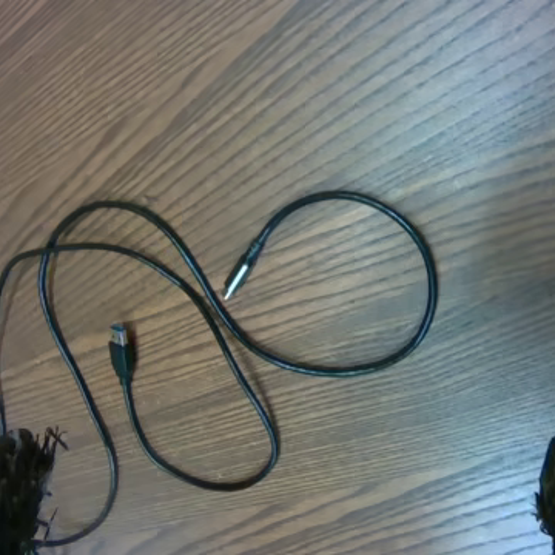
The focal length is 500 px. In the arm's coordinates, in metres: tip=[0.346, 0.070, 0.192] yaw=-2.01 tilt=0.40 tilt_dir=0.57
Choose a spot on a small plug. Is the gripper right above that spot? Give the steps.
Small plug: at (122, 347)
Where the gripper would land: (422, 265)
Offset right in the image ≈ -0.205 m
Offset up in the image ≈ -0.076 m
Image right, in the arm's axes = (cos(yaw), sin(yaw)) = (cos(-2.01), sin(-2.01)) = (-0.425, -0.905)
Image up, in the arm's axes = (-sin(yaw), cos(yaw)) = (0.905, -0.425)
Move = offset right · image right + offset up · image up = -0.205 · (-0.425, -0.905) + (-0.076) · (0.905, -0.425) = (0.018, 0.218) m
Target = tip + move = (0.346, 0.070) + (0.018, 0.218) = (0.364, 0.288) m
Length of the move = √(0.018² + 0.218²) = 0.219 m
Lined up (within 0.02 m)? 0.219 ≥ 0.02, so no
